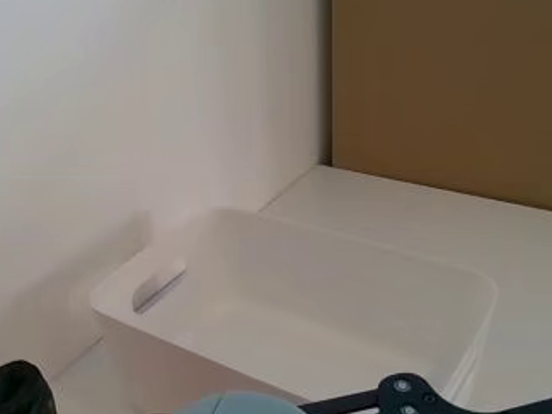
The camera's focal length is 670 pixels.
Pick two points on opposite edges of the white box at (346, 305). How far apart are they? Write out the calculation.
Physical size ≈ 32.3 cm
Edge pixels: (98, 314), (494, 300)
Size in pixels = √((494 − 98)² + (314 − 300)²) = 396 px
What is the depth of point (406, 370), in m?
0.61
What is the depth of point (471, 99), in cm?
84.9
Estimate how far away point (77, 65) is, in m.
0.59
